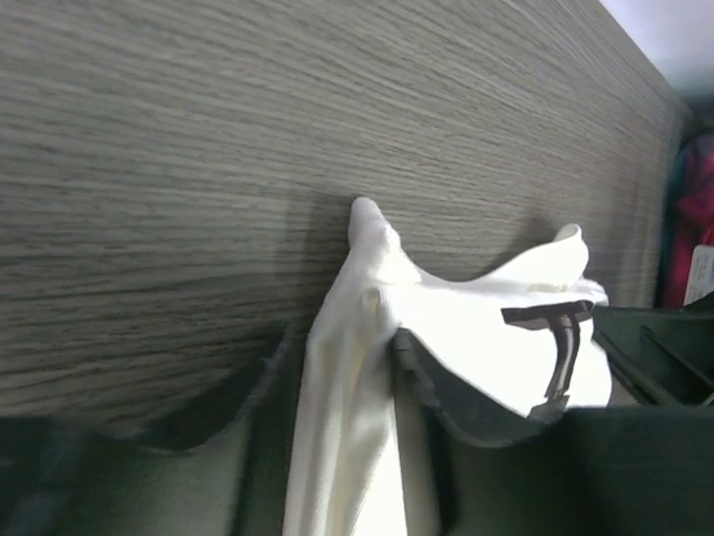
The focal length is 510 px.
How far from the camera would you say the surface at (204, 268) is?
129 millimetres
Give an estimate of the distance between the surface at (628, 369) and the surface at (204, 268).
261 millimetres
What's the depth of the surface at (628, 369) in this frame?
291 millimetres
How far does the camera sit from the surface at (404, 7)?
172 millimetres
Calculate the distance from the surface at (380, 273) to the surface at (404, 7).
92 millimetres
